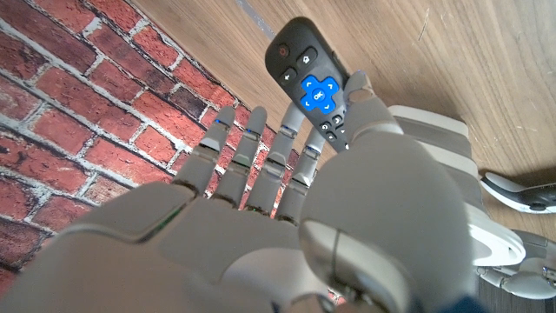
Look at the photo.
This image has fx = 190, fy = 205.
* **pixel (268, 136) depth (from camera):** 0.65 meters
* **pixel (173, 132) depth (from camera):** 0.51 meters
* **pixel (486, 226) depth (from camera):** 0.22 meters
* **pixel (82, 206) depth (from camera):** 0.43 meters
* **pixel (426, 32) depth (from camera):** 0.26 meters
